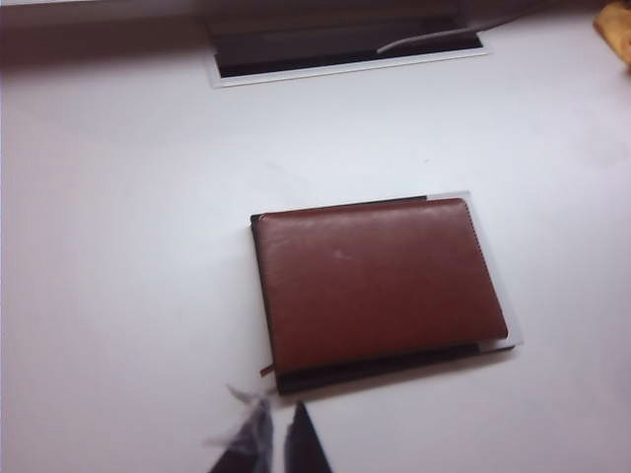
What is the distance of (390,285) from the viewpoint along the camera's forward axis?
1.372ft

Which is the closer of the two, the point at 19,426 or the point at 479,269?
the point at 19,426

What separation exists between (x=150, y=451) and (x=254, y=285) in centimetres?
16.6

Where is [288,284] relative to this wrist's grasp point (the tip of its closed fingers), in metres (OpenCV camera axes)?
(-0.023, 0.004, 0.308)

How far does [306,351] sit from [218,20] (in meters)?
0.436

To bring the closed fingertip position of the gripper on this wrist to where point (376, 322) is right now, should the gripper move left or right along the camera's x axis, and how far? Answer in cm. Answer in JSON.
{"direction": "right", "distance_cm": 5.6}

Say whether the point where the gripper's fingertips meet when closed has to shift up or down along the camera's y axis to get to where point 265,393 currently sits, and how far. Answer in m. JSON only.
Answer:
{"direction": "down", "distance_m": 0.103}

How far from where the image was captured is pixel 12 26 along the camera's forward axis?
51.6cm

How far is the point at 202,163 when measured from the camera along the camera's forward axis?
488mm

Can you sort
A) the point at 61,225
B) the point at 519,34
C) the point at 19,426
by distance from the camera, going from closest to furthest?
the point at 19,426 < the point at 61,225 < the point at 519,34

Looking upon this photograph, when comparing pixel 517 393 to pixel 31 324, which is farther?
pixel 517 393

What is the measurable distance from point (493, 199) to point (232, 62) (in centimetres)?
35.7

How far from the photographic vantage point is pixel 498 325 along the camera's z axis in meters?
0.422

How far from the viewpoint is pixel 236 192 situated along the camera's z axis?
0.481m

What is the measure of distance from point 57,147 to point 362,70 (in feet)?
1.202

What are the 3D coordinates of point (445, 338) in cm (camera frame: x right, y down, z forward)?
(11.0, 9.2, 40.7)

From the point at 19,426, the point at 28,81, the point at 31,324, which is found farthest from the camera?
the point at 28,81

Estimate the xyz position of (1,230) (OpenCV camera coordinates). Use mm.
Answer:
(-304, -7, 423)

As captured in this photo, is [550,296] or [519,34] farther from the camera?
[519,34]

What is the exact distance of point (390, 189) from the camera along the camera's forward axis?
51.5cm

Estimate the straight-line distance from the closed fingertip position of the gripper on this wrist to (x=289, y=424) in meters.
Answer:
0.331

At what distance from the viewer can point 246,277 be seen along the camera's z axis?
446mm

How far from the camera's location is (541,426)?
0.436 meters

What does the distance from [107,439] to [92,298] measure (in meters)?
0.123

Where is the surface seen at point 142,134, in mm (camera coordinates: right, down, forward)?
(-198, -112, 489)

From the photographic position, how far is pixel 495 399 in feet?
1.440

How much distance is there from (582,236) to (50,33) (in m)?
0.668
